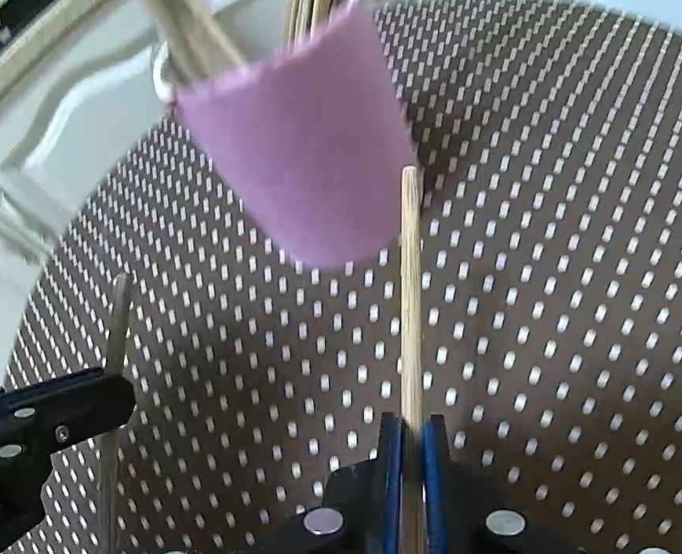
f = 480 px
- Pixel [26, 150]: more than 100 cm from the lens or not?
- no
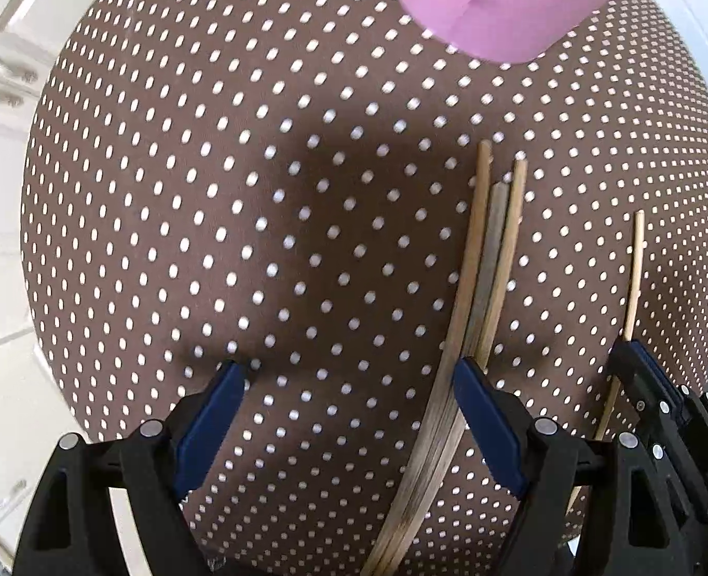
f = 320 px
- Pixel [129, 164]: more than 6 cm from the lens or not?
- yes
